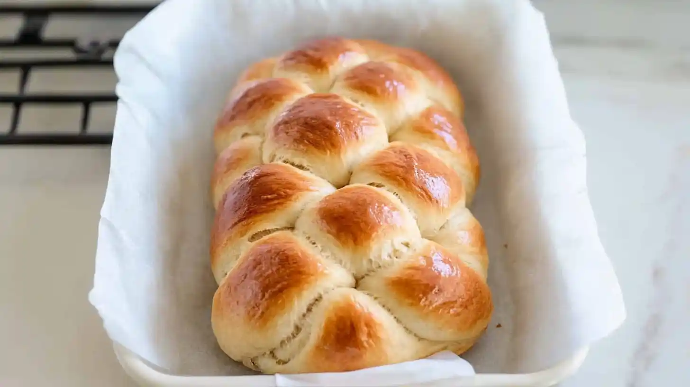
Measured point to point, the golden brown crust at (354, 231) and the surface at (314, 123) are 8.0cm apart.
Looking through the camera, the golden brown crust at (354, 231) is about 51.7cm away.
From the lens, the surface at (191, 198) is about 62.4cm away.
The camera depth at the surface at (172, 258) is 58.8cm.
In the real scene, the surface at (172, 258) and the surface at (265, 188) are separated by 8.5cm, point to point.
The surface at (314, 123) sits 56.6cm from the camera.
